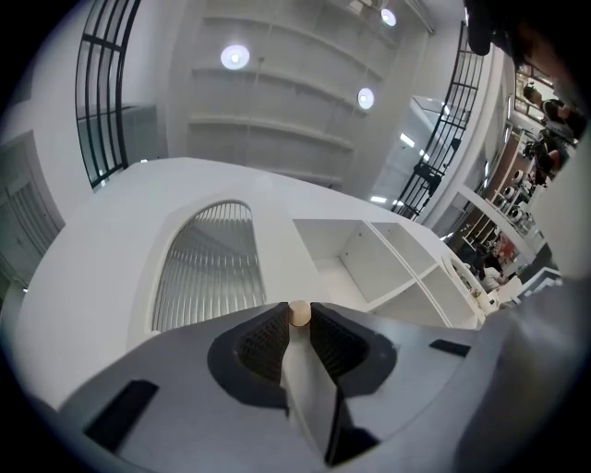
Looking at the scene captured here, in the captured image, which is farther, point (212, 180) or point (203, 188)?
point (212, 180)

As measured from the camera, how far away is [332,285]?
0.564 meters

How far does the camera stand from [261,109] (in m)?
2.880

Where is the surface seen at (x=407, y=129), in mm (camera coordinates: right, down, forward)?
(3813, -3651, 3402)

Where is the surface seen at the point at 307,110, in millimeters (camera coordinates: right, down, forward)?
(282, -3531, 3183)

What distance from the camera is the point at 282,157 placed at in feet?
13.127

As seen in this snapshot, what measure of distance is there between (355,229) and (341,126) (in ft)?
15.179

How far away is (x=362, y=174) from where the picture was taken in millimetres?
4629

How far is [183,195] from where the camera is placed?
2.561ft

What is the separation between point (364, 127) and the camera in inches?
141.00

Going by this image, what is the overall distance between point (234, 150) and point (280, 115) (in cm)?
161.4

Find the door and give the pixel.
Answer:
[208,268]

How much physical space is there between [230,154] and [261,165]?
98.4cm

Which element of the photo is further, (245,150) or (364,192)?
(364,192)

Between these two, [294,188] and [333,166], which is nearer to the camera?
[294,188]

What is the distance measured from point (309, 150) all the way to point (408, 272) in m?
4.651

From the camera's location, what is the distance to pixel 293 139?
145.38 inches

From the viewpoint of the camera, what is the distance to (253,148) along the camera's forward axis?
353.3 centimetres
